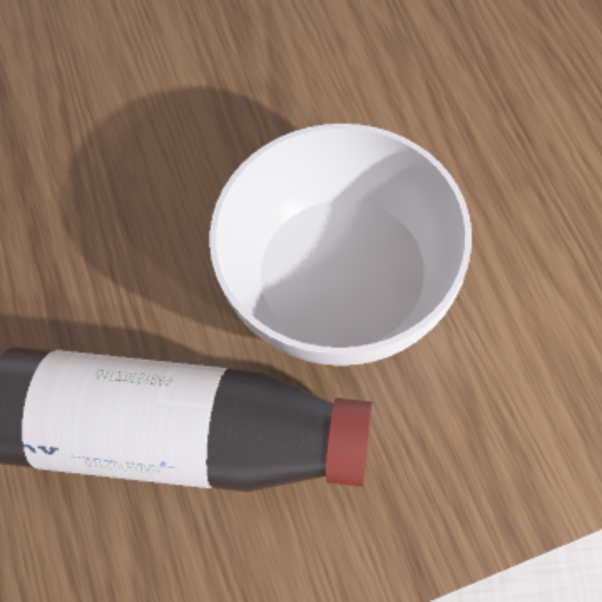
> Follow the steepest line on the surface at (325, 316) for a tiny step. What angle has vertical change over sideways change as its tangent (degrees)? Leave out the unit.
0
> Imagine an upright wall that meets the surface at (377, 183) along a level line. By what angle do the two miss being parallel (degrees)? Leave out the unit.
34
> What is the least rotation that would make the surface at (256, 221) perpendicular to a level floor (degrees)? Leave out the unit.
34
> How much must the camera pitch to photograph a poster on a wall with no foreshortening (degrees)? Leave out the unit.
66
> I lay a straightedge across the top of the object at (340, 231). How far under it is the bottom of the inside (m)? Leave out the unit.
0.03
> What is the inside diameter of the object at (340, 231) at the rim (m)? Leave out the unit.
0.09
